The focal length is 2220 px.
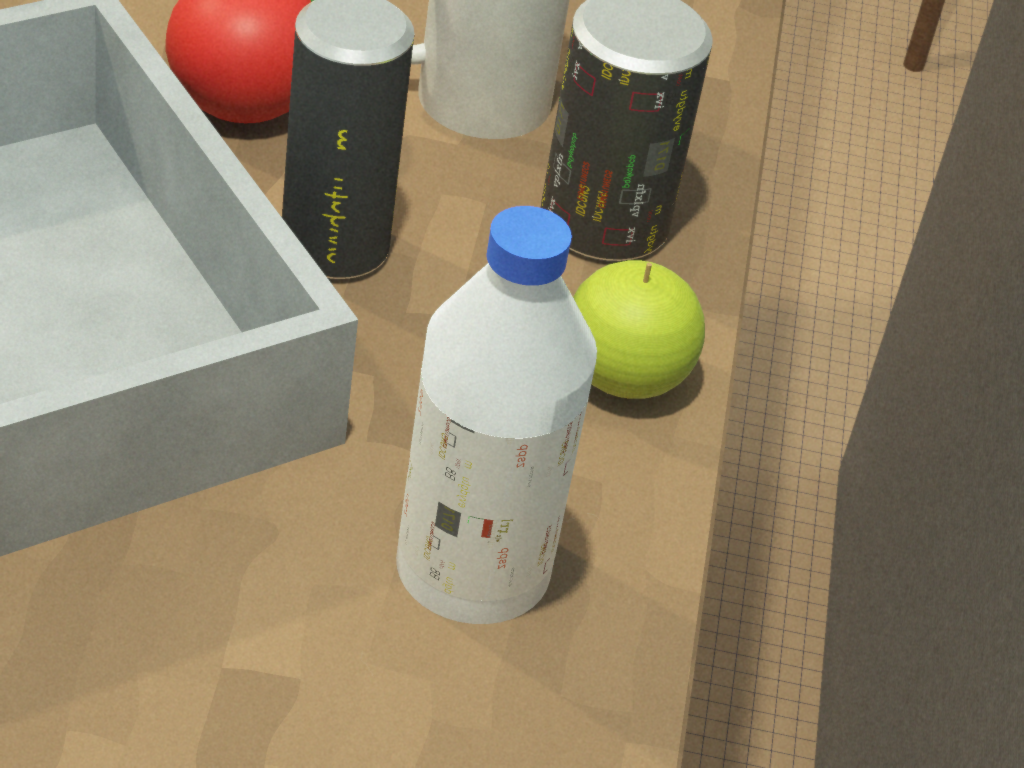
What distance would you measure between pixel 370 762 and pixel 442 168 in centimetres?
37.4

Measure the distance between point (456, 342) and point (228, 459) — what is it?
16.0 cm

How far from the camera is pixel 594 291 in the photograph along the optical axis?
3.286ft

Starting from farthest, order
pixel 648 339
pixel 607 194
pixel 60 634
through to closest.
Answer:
pixel 607 194, pixel 648 339, pixel 60 634

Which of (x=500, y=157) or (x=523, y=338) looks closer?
(x=523, y=338)

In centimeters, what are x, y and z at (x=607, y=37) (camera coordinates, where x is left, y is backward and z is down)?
(-4.4, -102.4, -16.0)

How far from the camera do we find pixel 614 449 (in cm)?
100.5

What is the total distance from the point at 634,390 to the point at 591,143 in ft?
0.415

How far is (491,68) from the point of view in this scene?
112.7 centimetres

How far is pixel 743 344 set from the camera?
248.5 cm

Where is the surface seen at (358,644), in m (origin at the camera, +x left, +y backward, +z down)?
(0.063, -0.906, 0.106)

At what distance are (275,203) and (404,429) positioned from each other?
16.5 centimetres

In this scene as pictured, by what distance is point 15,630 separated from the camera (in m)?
0.889

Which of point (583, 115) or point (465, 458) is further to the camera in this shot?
point (583, 115)

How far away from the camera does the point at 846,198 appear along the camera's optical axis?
2.701 meters

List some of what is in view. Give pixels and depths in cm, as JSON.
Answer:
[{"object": "can", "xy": [625, 123], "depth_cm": 103.5}]

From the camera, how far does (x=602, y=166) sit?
1055 mm

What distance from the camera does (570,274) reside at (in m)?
1.088
